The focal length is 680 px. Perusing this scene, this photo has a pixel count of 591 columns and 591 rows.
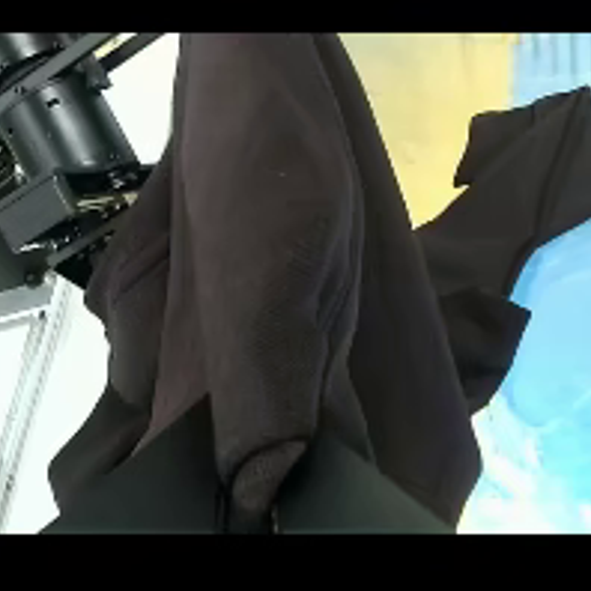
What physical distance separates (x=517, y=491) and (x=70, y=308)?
46.0 centimetres

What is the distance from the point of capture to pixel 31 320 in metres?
0.675

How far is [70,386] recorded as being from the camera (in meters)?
0.593

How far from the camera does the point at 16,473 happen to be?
1.753 feet

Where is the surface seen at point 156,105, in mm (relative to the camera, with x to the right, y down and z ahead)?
(-200, -273, 982)

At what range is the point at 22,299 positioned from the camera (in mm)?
690

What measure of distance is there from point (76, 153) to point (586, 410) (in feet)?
1.105

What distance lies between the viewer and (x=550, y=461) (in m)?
0.413

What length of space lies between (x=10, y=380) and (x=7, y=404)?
30mm

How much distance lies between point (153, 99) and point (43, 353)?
0.504 m

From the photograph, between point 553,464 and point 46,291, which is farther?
point 46,291

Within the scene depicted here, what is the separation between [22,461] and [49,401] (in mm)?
62

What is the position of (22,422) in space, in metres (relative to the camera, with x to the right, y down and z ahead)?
(-0.236, 0.110, 0.574)

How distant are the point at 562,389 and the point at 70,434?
371 millimetres

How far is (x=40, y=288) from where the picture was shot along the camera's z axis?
0.693 metres

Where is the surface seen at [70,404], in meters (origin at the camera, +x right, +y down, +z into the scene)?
(-0.195, 0.094, 0.576)

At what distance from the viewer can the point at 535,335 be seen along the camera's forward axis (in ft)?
1.579

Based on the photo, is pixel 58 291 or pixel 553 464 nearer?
pixel 553 464

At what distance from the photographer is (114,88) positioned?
3.573ft

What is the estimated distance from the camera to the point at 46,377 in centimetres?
61.2
